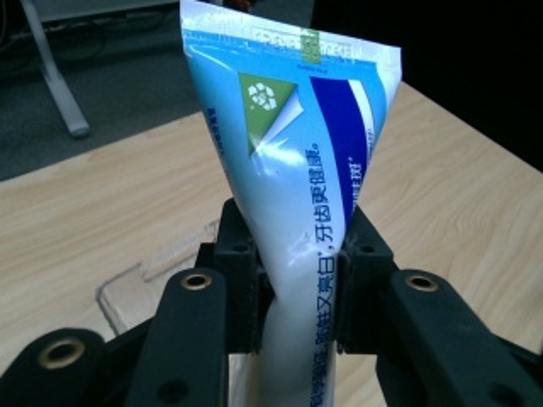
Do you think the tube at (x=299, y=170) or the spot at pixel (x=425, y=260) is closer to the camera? the tube at (x=299, y=170)
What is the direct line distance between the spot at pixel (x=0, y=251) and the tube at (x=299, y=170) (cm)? 35.6 cm
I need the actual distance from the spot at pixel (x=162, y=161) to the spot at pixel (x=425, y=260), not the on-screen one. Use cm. 30.2 cm
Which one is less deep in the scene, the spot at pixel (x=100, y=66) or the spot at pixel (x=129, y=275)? the spot at pixel (x=129, y=275)
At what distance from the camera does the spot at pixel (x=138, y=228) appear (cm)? 35.8 cm
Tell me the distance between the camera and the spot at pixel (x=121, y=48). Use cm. 170.2 cm
